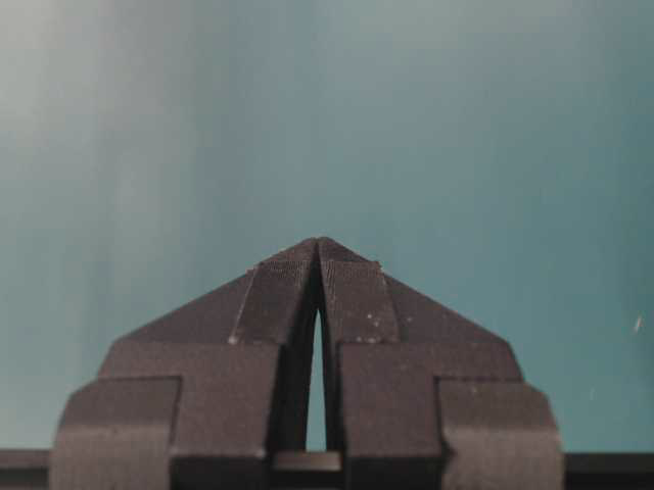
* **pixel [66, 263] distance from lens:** 29 centimeters
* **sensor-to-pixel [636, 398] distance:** 26 centimeters
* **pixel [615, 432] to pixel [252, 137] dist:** 19 centimeters
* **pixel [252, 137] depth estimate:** 30 centimeters
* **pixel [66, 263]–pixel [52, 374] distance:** 5 centimeters
